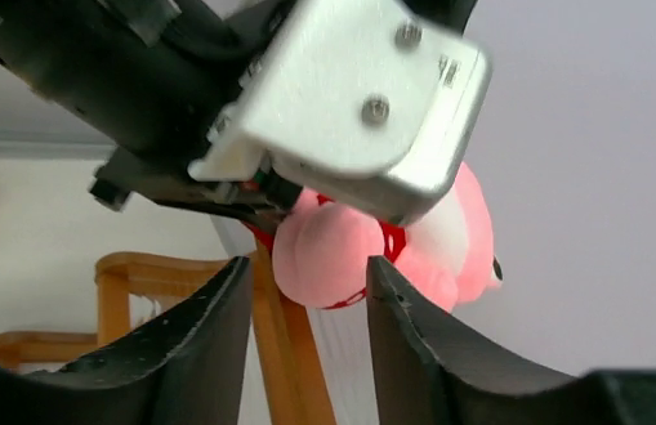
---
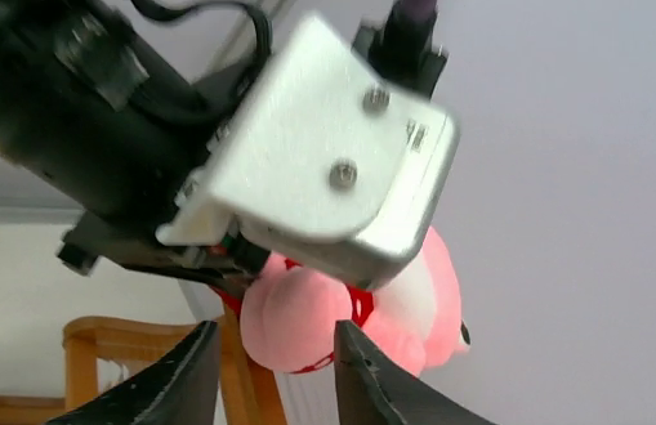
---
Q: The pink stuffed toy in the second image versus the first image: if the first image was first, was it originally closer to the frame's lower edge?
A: no
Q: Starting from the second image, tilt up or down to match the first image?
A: down
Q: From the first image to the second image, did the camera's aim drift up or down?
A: up
